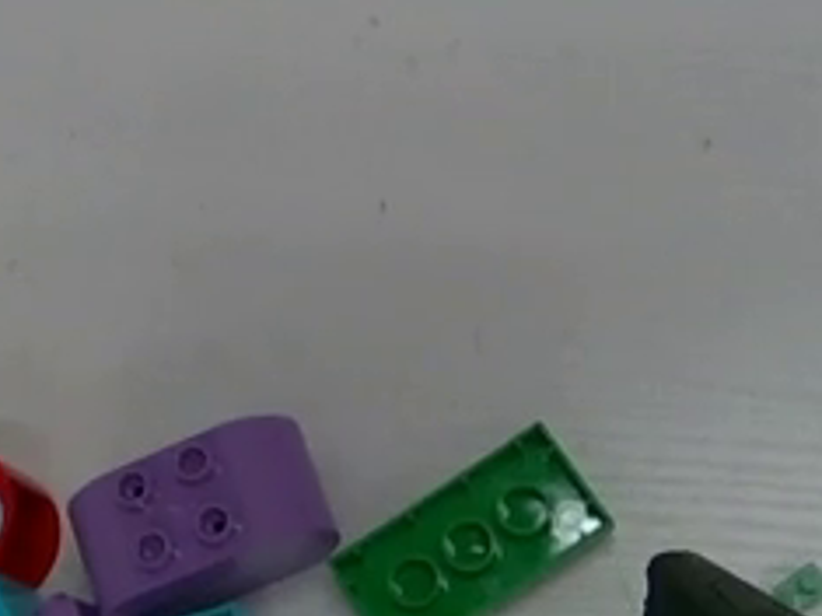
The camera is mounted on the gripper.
Would shifting the green brick @ 512,519 a little to the left in the picture bring it closer to the purple brick @ 208,519 there? Format: JSON

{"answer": "yes"}

Which half of the photo would you search to find the purple brick @ 208,519, left or right? Format: JSON

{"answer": "left"}

